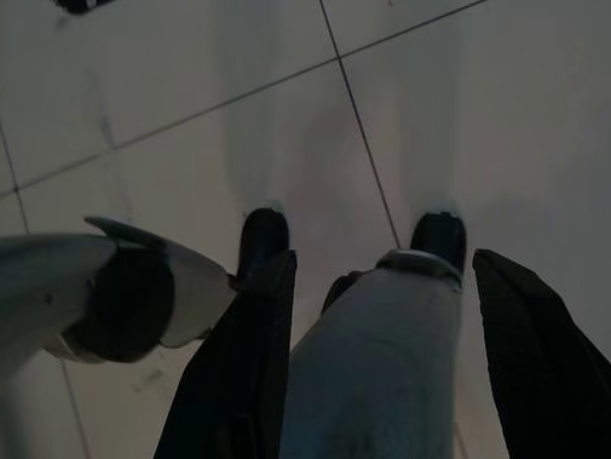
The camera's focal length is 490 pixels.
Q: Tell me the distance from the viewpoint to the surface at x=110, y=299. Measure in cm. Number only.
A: 32.3
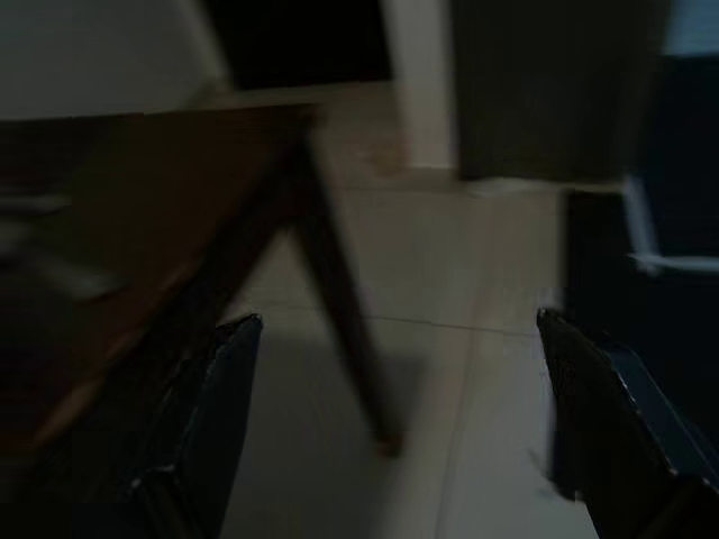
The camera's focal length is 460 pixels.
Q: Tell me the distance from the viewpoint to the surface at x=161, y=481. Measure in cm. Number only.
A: 6.7
